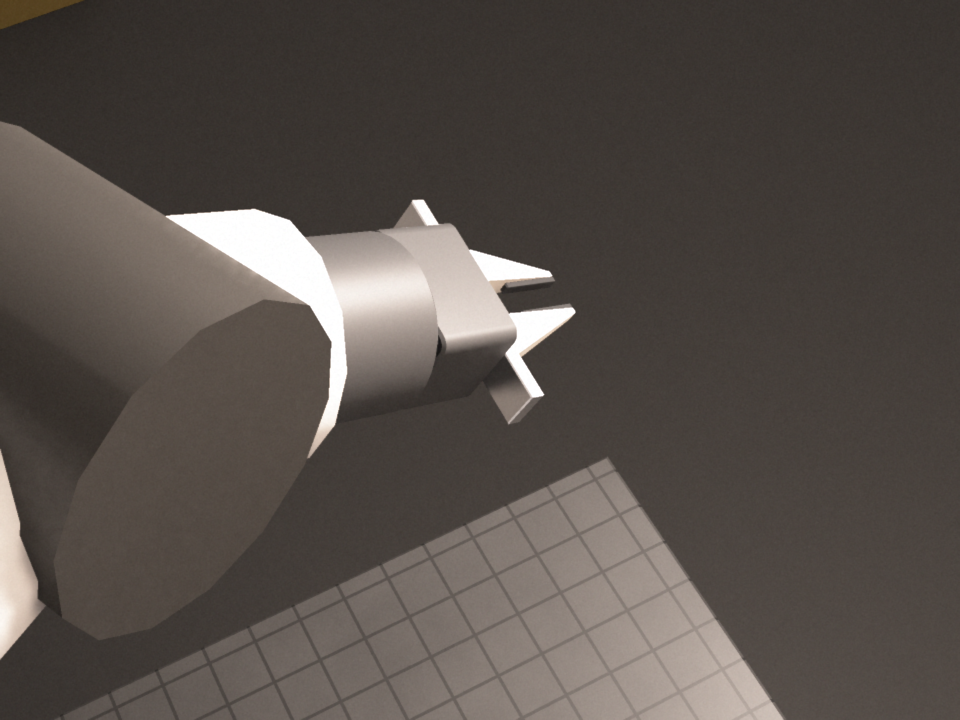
[INFO] the point at (838, 449) camera distance: 5 feet
[INFO] the point at (58, 134) range from camera: 6 feet
[INFO] the point at (165, 97) depth value: 7 feet
